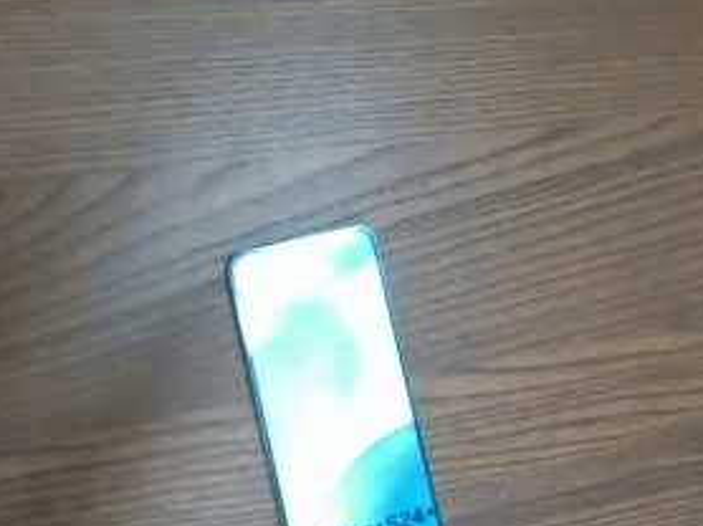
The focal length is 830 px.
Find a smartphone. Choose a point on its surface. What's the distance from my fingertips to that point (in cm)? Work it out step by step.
Where the fingertips would meet: at (346, 437), depth ≈ 9.5 cm
Smartphone: at (357, 501), depth ≈ 39.4 cm
Forward = object depth - fingertip depth = 39.4 - 9.5 = 29.9 cm
Right of the fingertips ≈ 0.2 cm
Down from the fingertips ≈ 13.7 cm
Straight-line distance = √(forward² + right² + down²) = √(29.9² + 0.2² + 13.7²) = 32.9 cm
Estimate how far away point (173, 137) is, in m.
0.411
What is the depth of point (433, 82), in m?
0.451
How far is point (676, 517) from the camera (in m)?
0.444
